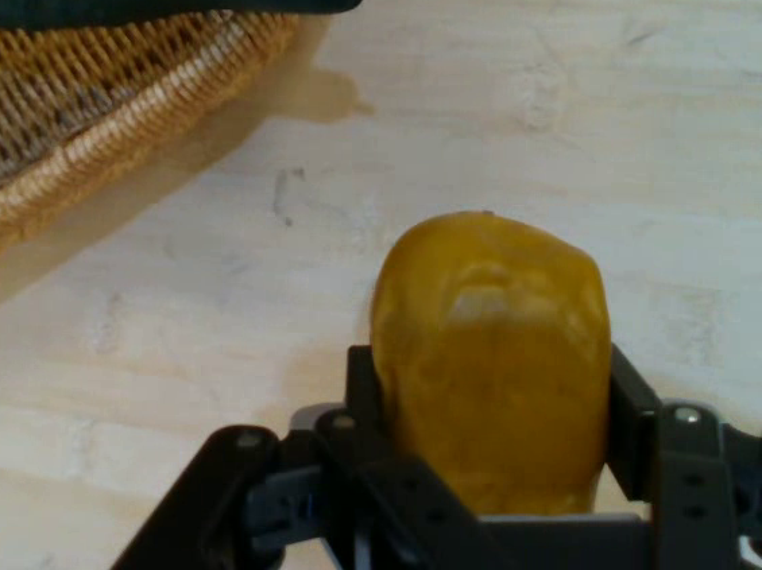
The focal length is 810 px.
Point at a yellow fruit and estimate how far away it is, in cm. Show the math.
Position in the image: (491, 363)
Edge pixels: (374, 363), (610, 363)
Span in the image = 610 - 374 = 236 px
Physical span ≈ 4.5 cm
Distance from the camera = focal length * physical span / span in the image = 810 * 4.5 / 236 = 15.4 cm
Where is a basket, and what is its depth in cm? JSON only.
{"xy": [19, 179], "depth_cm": 23.7}
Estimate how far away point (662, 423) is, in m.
0.13
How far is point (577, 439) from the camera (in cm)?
15.2
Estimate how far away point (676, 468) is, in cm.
11.5
